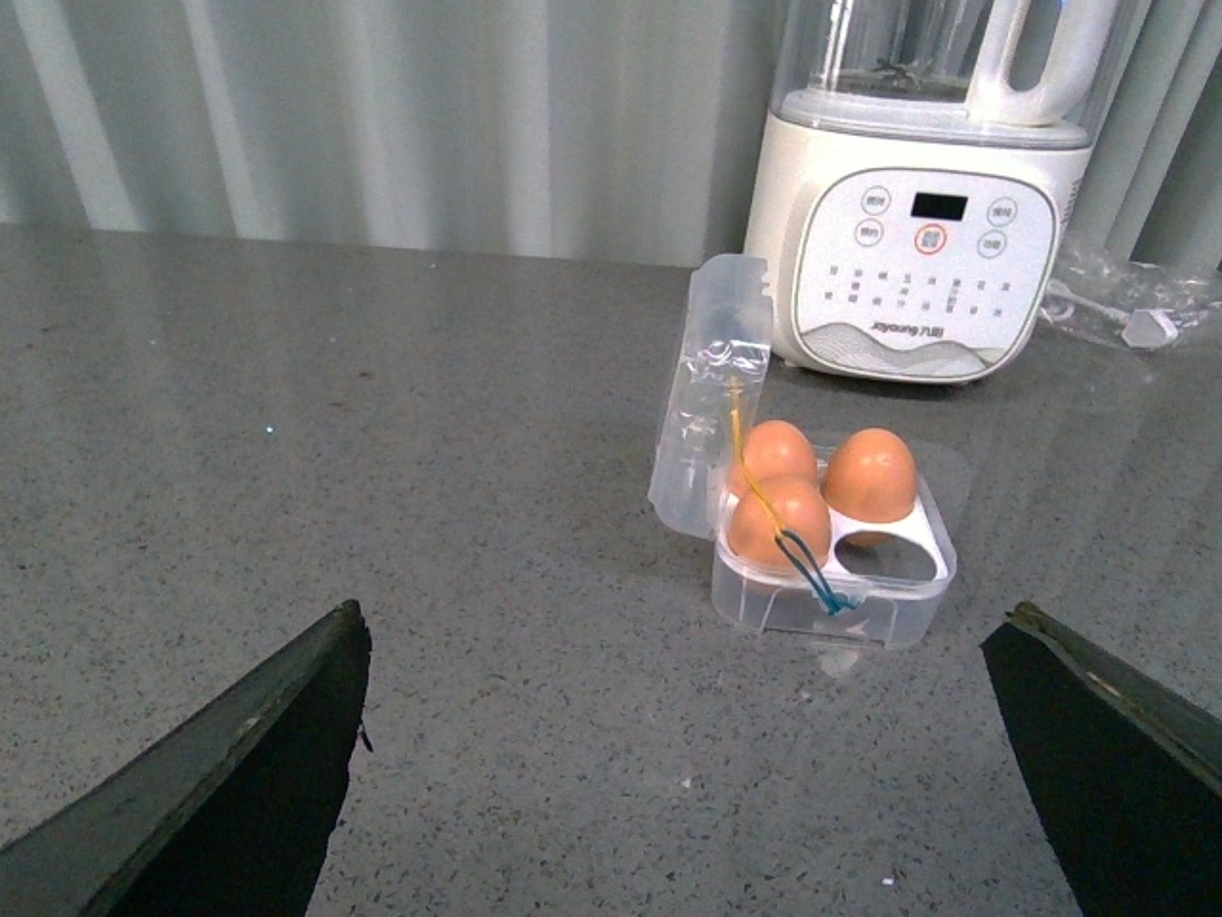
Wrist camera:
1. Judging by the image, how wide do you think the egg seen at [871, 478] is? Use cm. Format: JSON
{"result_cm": 4.0}
